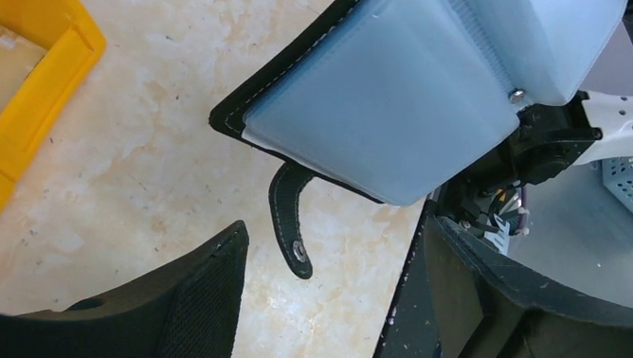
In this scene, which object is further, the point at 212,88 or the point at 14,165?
the point at 212,88

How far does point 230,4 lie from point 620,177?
68.0 cm

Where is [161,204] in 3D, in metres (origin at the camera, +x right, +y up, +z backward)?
(-0.114, -0.019, -0.310)

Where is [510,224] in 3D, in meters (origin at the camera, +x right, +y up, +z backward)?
(0.248, -0.059, -0.509)

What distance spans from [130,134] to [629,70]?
2.359ft

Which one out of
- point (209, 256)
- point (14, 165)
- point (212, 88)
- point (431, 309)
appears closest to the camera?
point (209, 256)

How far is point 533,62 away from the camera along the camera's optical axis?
0.424 ft

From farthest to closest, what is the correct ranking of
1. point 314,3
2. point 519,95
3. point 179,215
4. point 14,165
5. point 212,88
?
point 314,3 > point 212,88 > point 179,215 > point 14,165 > point 519,95

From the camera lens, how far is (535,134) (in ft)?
1.269

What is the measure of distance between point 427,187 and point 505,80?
0.053 m

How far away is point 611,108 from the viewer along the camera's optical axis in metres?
0.381

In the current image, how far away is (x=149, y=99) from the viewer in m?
0.336

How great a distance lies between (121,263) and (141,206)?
42mm

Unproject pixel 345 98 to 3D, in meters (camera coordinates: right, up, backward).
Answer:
(0.009, 0.024, -0.121)

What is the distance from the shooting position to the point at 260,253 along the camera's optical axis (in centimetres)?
33.5

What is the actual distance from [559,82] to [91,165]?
29.2 centimetres

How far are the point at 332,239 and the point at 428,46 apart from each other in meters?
0.278

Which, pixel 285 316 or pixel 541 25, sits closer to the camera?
pixel 541 25

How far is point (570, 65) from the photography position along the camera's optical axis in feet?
0.449

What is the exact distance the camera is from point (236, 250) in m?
0.129

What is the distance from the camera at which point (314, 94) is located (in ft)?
0.383

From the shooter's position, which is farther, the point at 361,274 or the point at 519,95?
the point at 361,274

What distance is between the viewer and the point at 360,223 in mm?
398
